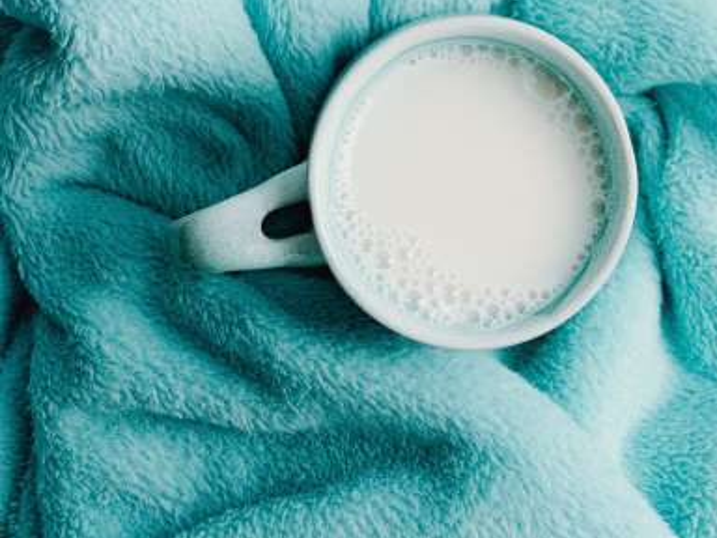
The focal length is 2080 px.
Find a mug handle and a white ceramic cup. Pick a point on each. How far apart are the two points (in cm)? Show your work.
Mug handle: pixel (245, 228), depth ~ 53.9 cm
White ceramic cup: pixel (312, 184), depth ~ 53.7 cm
Gap across the image ~ 2.1 cm
Depth gap = 53.9 - 53.7 = 0.2 cm
Distance = sqrt(gap across the image**2 + depth gap**2) = sqrt(2.1**2 + 0.2**2) = 2.1 cm
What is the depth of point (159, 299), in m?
0.604
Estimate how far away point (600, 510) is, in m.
0.580
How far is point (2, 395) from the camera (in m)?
0.631
